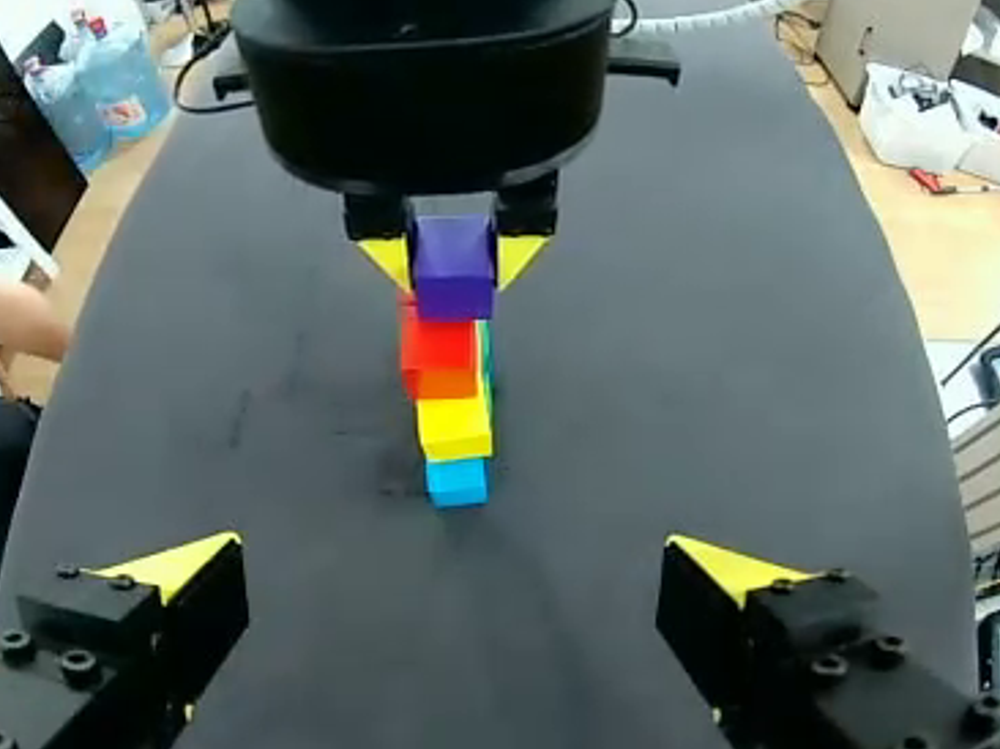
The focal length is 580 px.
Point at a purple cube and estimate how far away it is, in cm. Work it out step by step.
Position in the image: (452, 247)
Opposite edges: (450, 218), (455, 319)
Apparent size = √((455 - 450)² + (319 - 218)²) = 101 px
True size ≈ 4.1 cm
Depth = focal length · true size / apparent size = 580 · 4.1 / 101 = 23.5 cm
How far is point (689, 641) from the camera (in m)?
0.088
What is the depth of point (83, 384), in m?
0.382
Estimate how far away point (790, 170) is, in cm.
42.9
